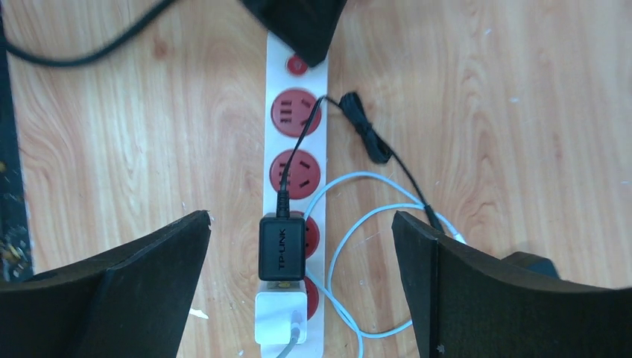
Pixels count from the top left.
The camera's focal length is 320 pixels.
the point at column 478, row 110 camera depth: 27.7cm.
farther target (the white adapter @ column 280, row 317, the white power strip @ column 319, row 142): The white power strip.
line length the point at column 478, row 110 to the white adapter @ column 280, row 317: 23.3cm.
distant one of the point at column 59, row 289, the wooden desk @ column 522, row 112: The wooden desk @ column 522, row 112.
Distance (the wooden desk @ column 522, row 112, the point at column 59, row 289): 32.9cm.
depth at the point at column 502, row 28: 28.2cm.
